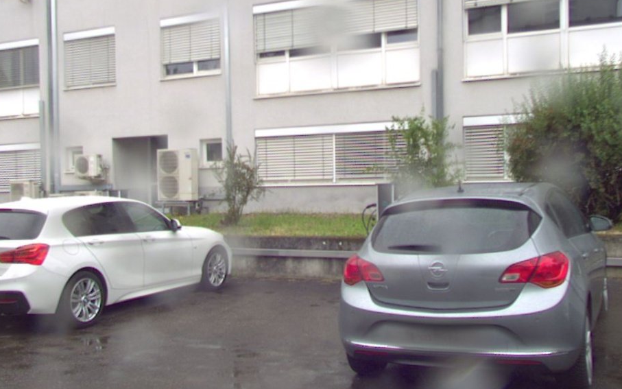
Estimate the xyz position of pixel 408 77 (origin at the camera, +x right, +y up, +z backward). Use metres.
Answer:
(2.24, 2.62, -15.95)

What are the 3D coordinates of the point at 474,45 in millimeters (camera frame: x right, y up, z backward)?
(3616, 3206, -15367)

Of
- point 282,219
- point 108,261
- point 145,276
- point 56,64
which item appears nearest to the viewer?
point 108,261

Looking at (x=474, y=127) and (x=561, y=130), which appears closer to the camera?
(x=561, y=130)

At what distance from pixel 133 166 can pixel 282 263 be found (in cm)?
1027

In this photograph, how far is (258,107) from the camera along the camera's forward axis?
56.6 ft

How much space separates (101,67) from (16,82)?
3473 millimetres

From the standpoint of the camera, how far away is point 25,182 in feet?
65.5

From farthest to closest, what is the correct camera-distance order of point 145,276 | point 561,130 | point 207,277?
point 561,130, point 207,277, point 145,276

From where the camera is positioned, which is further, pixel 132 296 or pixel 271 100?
pixel 271 100

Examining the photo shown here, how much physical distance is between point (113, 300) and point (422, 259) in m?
4.49

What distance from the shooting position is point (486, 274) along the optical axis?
453cm

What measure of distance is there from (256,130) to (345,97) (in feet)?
8.19

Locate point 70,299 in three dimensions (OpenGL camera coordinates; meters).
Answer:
(-2.55, -1.08, -7.16)

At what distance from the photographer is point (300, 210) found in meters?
16.8

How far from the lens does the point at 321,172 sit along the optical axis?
55.0ft

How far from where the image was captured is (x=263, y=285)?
1034 centimetres

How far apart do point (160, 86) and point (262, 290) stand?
399 inches

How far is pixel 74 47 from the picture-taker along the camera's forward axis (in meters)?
19.7

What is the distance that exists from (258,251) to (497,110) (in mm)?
6725

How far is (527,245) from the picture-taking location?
4.59 meters

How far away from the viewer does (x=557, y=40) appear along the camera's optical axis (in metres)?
14.7

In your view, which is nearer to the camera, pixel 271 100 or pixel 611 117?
pixel 611 117
